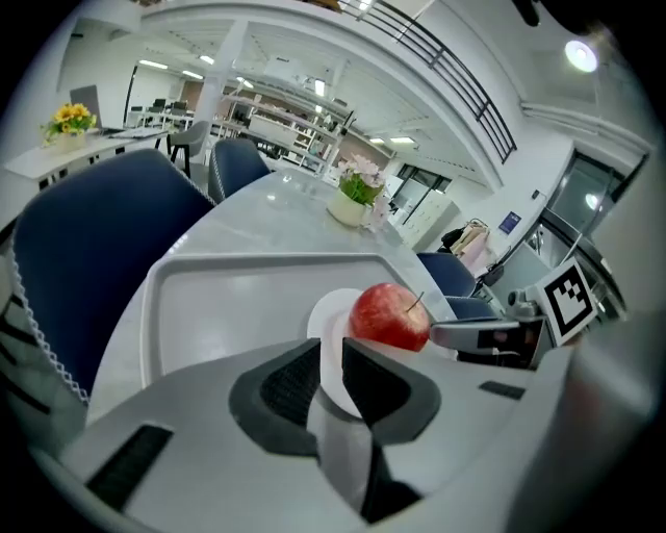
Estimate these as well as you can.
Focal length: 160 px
What's the camera's distance to the point at x=333, y=151?
=> 201.8 cm
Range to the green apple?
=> I don't see any green apple in this image.
